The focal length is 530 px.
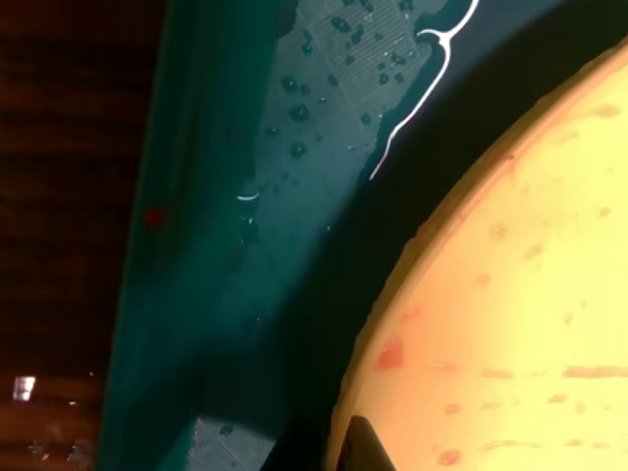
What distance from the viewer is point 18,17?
0.231ft

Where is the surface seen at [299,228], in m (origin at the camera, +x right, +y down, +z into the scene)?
(-0.002, -0.001, 0.085)

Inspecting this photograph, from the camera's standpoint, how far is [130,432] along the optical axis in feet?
0.30

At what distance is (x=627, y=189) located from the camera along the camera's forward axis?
8.9 cm

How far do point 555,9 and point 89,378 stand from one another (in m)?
0.09

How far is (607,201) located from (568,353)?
29 millimetres

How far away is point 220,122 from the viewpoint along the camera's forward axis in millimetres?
78

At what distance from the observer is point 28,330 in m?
0.08

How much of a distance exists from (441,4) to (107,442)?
0.09 meters

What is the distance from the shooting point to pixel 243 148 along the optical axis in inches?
3.15

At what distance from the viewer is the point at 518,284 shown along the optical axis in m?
0.09

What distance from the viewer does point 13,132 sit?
0.07 meters

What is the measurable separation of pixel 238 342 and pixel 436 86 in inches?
2.05

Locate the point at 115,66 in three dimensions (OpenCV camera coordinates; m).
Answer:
(-0.027, -0.023, 0.074)

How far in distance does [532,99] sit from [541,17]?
12 mm

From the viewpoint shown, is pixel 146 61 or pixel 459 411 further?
pixel 459 411

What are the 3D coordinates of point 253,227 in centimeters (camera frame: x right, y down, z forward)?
(-0.9, -0.1, 8.4)

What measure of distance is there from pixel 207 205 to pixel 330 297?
25 mm

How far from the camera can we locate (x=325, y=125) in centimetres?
8.0

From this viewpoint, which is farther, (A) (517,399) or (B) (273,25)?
(A) (517,399)

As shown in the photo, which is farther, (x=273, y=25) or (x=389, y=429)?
(x=389, y=429)
